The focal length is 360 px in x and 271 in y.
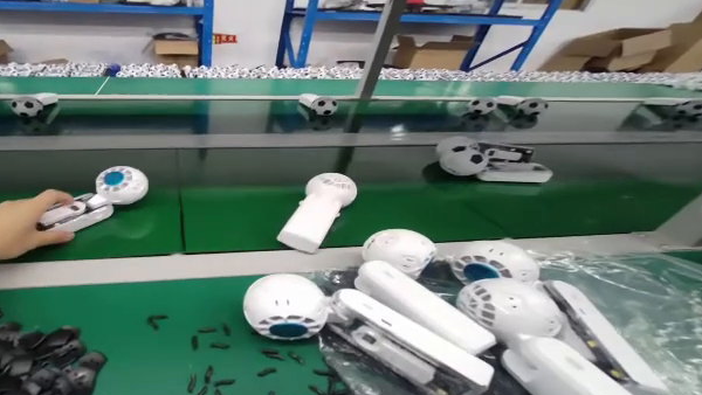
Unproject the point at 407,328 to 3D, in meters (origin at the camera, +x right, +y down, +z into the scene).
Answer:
(0.036, 0.122, 0.292)

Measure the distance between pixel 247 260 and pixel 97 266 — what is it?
16.0cm

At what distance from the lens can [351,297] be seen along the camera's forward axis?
0.994 feet

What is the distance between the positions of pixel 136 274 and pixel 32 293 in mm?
97

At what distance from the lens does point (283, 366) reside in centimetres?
27.9

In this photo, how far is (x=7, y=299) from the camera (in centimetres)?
24.6

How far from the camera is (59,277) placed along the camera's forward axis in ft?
0.94

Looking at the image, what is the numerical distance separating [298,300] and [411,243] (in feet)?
0.47

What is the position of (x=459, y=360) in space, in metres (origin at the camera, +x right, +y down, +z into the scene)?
(0.065, 0.142, 0.284)

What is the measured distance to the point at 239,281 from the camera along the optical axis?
1.151ft

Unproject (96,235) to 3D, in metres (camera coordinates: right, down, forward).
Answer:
(-0.307, 0.065, 0.381)

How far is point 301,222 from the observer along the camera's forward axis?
421 mm

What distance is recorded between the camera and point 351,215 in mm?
560

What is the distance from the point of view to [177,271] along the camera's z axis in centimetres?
33.8

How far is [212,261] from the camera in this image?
36.5cm
